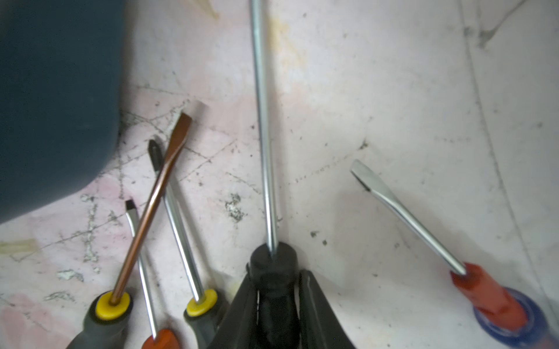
1. Range to the spot at pixel <72, 278>?
11.5 cm
2. How far is the spot at pixel <243, 17> from where the picture was taken?
7.5 cm
3. Do you think the spot at pixel <169, 297> or the spot at pixel <305, 96> is closer to the camera?
The spot at pixel <305, 96>
4. What's the z-distance of the spot at pixel <363, 12> from the camera?
7.0 cm
5. Need the camera-distance difference: the spot at pixel <114, 290> minus the spot at pixel <422, 69>.
2.5 cm
